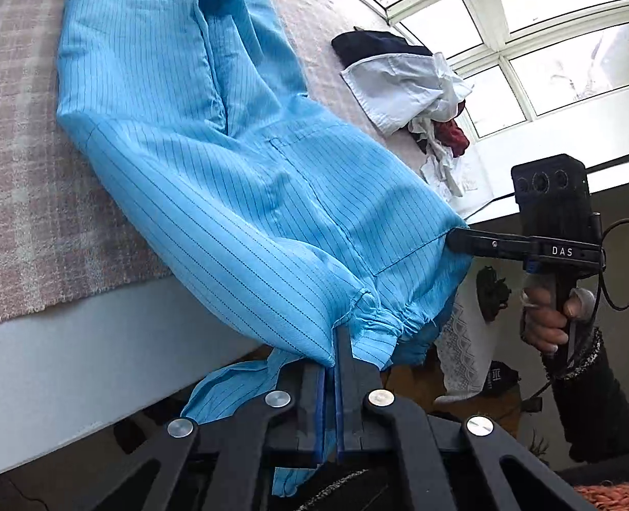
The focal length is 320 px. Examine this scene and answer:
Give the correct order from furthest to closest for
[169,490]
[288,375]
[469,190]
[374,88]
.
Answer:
[469,190] > [374,88] > [288,375] > [169,490]

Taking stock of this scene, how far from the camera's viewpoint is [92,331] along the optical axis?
17.2cm

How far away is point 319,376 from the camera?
10.6 centimetres

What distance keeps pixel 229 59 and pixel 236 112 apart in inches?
2.47

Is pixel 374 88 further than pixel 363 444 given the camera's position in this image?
Yes

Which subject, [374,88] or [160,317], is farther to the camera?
[374,88]

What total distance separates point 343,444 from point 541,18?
2.026 metres

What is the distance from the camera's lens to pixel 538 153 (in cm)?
131.6

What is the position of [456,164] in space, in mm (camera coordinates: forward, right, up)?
(890, 440, 283)

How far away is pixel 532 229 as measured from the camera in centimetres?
19.3

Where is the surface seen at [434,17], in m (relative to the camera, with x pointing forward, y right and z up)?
(1.023, 0.512, 1.044)

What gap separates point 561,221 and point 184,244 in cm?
23.6

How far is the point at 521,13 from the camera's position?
985 mm

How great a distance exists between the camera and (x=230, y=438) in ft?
0.230

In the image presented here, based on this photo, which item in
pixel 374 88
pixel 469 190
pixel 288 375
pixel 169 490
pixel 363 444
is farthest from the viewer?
pixel 469 190

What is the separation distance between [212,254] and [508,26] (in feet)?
5.854

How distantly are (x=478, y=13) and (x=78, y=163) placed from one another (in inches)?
59.29

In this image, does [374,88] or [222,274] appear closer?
[222,274]

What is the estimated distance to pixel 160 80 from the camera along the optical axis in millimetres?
203

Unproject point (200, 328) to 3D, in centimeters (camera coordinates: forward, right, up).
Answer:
(23.4, -9.0, -5.7)

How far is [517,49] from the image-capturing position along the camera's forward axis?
1228 mm

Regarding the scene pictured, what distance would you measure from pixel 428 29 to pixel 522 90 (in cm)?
72.1

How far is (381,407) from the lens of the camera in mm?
82
